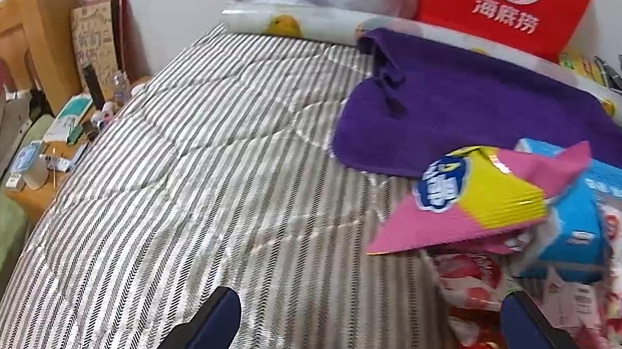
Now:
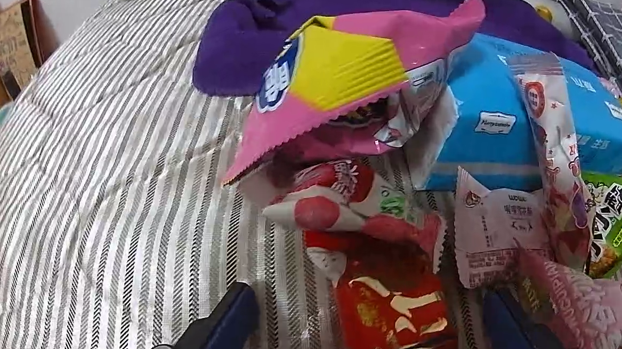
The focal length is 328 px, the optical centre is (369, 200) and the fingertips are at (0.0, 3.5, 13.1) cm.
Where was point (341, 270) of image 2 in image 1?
[475, 335]
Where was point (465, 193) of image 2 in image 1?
[549, 284]
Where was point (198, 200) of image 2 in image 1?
[349, 265]
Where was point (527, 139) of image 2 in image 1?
[598, 249]
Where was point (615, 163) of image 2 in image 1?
out of view
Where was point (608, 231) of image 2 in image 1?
out of view
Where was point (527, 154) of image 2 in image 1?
[595, 258]
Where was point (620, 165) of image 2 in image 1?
out of view
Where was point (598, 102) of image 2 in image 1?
out of view
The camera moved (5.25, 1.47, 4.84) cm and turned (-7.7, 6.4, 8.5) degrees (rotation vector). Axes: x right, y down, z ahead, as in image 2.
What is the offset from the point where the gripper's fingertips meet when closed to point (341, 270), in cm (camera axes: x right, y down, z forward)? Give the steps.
Match in image 1: (475, 335)
Lens distortion: too large to triangulate
Depth by eye ~ 11.1 cm
Right of the camera = (x - centre x) * depth / focal length = (341 - 369) * 11.1 / 328 = -0.9 cm
Down from the camera = (y - centre y) * depth / focal length = (270 - 200) * 11.1 / 328 = 2.4 cm
From the fingertips = (right, down, depth) - fingertips = (-0.9, 2.4, 11.1) - (0.0, 3.5, 13.1) = (-0.9, -1.1, -2.0) cm
Between the fingers? maybe
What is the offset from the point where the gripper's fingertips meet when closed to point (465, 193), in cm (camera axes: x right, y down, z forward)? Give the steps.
Match in image 1: (549, 284)
Lens distortion: too large to triangulate
Depth by eye ~ 14.5 cm
Right of the camera = (x - centre x) * depth / focal length = (465 - 369) * 14.5 / 328 = 4.2 cm
Down from the camera = (y - centre y) * depth / focal length = (193 - 200) * 14.5 / 328 = -0.3 cm
From the fingertips = (right, down, depth) - fingertips = (4.2, -0.3, 14.5) - (0.0, 3.5, 13.1) = (4.2, -3.8, 1.4) cm
Between the fingers? no
